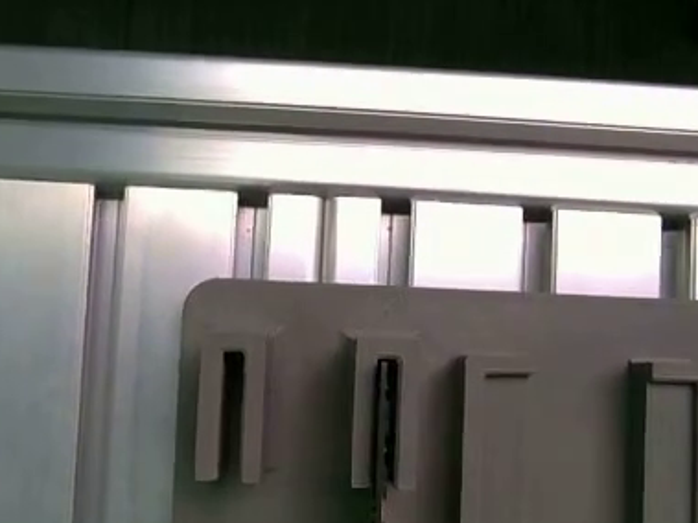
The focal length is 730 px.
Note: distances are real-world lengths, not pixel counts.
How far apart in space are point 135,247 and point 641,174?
143 mm

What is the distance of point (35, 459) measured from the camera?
0.621ft

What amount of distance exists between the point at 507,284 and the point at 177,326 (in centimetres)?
9.1

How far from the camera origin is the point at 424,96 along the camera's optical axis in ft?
0.685

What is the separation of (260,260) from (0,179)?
0.075 meters

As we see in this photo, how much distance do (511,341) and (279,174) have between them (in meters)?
0.078

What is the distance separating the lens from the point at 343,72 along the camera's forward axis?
0.683 ft

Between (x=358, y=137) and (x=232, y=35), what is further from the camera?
(x=232, y=35)

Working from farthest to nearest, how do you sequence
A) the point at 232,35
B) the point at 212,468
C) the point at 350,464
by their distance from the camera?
the point at 232,35, the point at 350,464, the point at 212,468

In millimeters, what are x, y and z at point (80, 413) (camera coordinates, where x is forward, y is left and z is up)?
(192, 73, -41)

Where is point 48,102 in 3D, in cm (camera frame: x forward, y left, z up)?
(20.2, 8.3, 4.4)

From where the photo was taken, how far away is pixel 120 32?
1033 mm

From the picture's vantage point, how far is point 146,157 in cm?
20.2

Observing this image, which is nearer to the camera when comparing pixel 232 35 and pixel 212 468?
pixel 212 468

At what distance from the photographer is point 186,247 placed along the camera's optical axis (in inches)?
7.85

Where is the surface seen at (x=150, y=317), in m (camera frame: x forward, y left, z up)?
(0.196, 0.054, -0.015)

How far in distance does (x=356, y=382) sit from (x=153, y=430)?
5.9 cm

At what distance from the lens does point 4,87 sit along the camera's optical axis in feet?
0.657

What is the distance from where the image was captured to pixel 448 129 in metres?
0.210

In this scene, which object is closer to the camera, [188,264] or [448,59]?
[188,264]

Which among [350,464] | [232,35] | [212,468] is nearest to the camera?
[212,468]

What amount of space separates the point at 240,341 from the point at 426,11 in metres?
0.985

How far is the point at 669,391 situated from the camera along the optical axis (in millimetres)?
188
